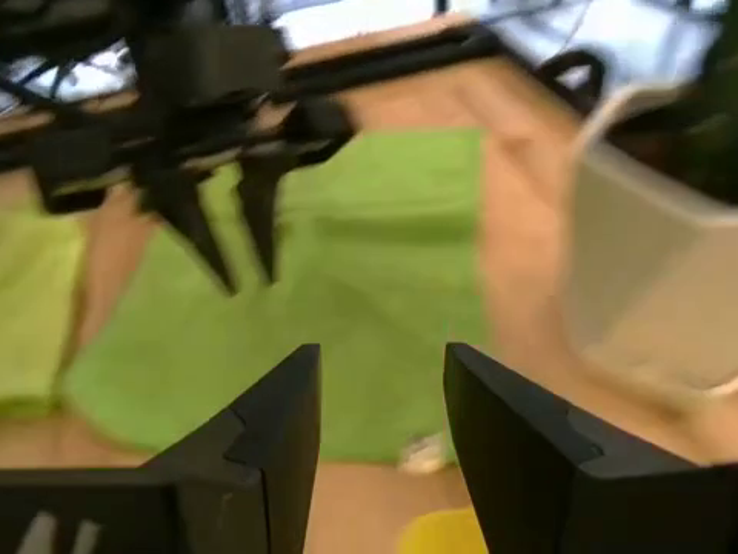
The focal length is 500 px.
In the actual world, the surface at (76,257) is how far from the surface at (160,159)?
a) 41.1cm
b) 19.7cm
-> b
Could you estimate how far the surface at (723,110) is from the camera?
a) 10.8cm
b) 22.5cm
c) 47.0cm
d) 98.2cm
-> b
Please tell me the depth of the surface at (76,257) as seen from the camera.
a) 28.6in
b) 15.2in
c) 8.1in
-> b
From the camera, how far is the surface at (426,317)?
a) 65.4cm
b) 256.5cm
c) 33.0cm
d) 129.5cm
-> c
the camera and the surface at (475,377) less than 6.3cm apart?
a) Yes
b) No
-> b
